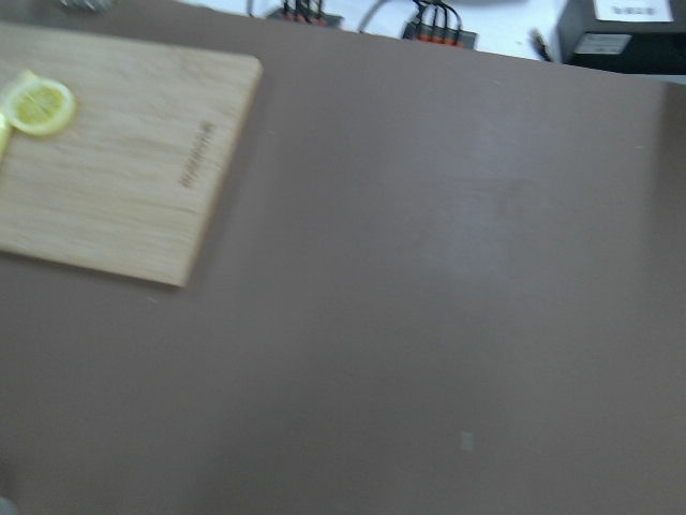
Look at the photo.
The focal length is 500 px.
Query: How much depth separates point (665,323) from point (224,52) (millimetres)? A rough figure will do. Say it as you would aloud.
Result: one hundred six millimetres
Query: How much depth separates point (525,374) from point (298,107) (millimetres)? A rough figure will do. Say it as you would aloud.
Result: ninety-two millimetres
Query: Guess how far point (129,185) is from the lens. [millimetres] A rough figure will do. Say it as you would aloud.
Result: four hundred forty-four millimetres
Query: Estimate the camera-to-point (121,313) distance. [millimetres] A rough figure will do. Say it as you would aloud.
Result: four hundred twenty-four millimetres
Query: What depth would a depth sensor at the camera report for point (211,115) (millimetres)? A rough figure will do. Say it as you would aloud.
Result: four hundred sixty-four millimetres
